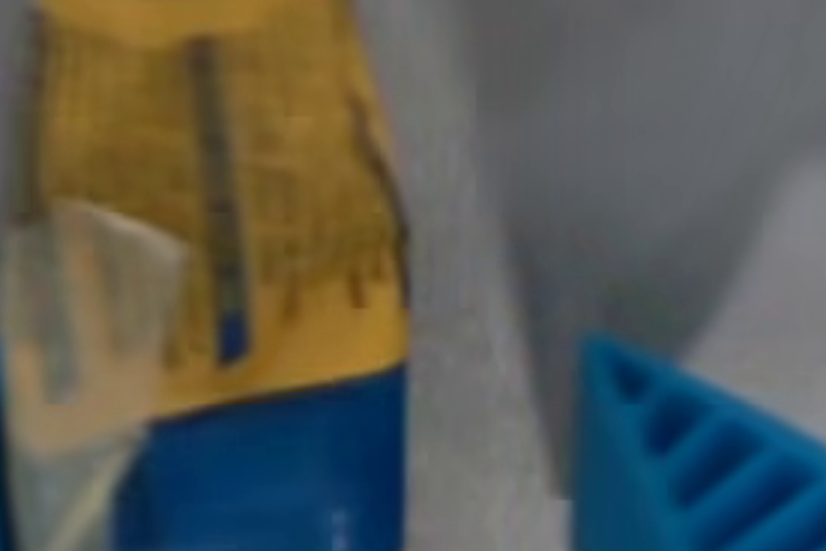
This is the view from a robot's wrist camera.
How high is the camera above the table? 7.1 in
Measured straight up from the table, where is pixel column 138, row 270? 1.1 in
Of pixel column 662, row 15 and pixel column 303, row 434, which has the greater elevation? Pixel column 303, row 434
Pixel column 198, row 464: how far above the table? 1.0 in
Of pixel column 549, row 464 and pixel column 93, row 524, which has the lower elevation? Pixel column 549, row 464
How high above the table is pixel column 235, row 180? 1.1 in
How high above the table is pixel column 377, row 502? 0.9 in
